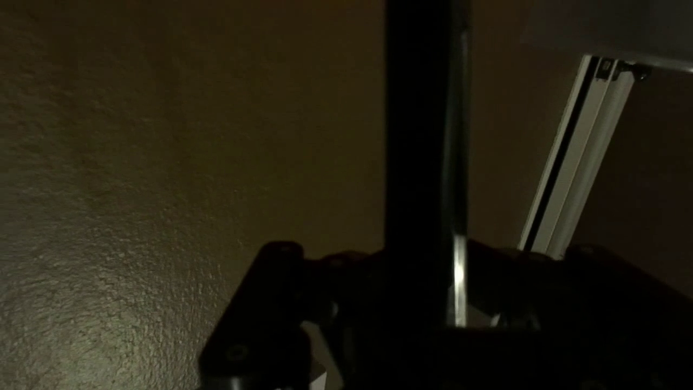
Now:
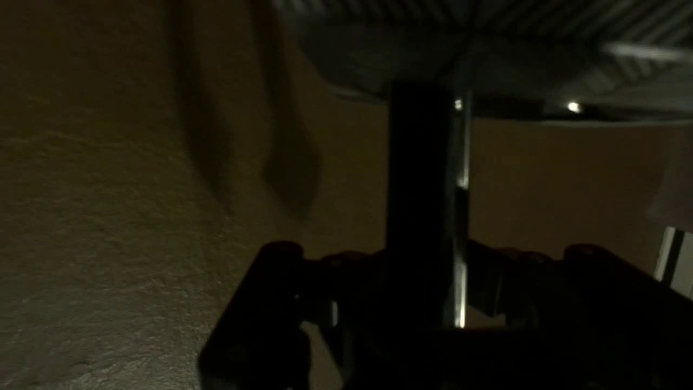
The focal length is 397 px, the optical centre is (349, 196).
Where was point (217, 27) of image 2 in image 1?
out of view
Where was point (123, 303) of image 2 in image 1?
out of view
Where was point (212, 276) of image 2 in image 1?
[31, 128]
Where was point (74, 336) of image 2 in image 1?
out of view
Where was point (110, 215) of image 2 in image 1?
out of view
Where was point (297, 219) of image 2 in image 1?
[142, 63]
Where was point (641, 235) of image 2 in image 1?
[542, 113]
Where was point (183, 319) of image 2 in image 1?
[1, 180]
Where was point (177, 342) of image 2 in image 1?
[0, 207]
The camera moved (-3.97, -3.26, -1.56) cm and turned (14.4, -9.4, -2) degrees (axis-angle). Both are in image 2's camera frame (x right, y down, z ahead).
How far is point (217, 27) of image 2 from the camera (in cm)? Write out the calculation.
Match in image 1: out of view, so can't triangulate
Depth ≈ 20.1 cm
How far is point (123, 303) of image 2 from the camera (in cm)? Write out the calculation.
Match in image 1: out of view, so can't triangulate
Depth ≈ 20.5 cm
